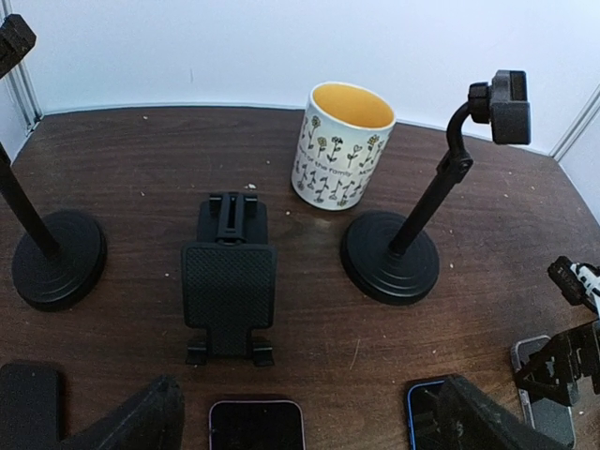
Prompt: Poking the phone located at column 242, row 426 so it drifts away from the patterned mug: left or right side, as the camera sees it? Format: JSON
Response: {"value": "right"}

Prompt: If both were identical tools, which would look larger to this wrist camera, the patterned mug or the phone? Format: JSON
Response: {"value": "the phone"}

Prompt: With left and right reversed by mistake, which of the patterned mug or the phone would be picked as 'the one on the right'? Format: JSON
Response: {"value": "the phone"}

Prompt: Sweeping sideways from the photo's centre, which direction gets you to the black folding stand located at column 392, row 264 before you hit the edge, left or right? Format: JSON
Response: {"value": "right"}

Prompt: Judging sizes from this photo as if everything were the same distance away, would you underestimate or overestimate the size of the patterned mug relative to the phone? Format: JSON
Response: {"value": "underestimate"}

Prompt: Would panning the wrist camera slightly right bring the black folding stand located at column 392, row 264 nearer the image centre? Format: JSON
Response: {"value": "yes"}

